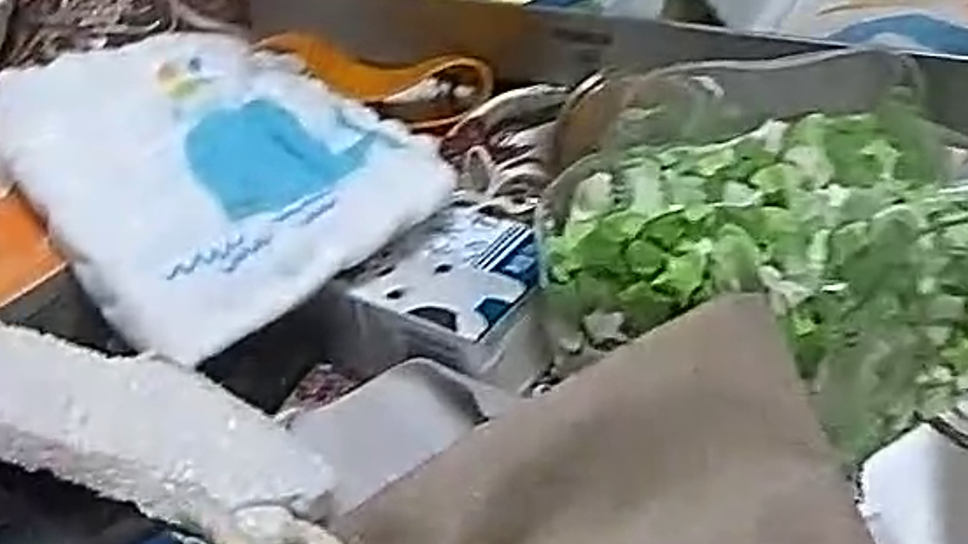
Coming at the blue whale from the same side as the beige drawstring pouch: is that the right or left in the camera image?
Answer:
right
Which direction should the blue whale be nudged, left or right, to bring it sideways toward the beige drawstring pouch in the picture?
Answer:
right
